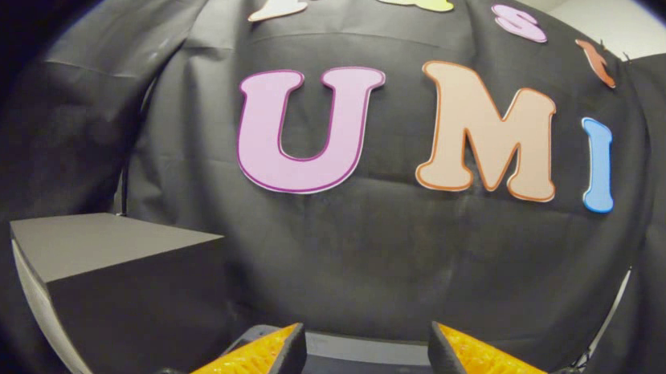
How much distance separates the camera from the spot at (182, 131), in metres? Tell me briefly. Maybe 0.530 m.
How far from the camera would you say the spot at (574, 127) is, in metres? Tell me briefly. It's 0.407 m away.
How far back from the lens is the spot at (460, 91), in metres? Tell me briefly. Close to 0.442 m.
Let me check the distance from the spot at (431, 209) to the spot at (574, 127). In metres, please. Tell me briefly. They're about 0.442 m apart.
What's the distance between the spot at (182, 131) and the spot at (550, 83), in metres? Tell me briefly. They're about 0.859 m apart.
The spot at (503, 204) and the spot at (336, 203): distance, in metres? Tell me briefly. Looks like 0.317 m.
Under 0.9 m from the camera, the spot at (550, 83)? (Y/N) Y
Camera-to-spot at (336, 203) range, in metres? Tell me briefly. Looks like 0.466 m.
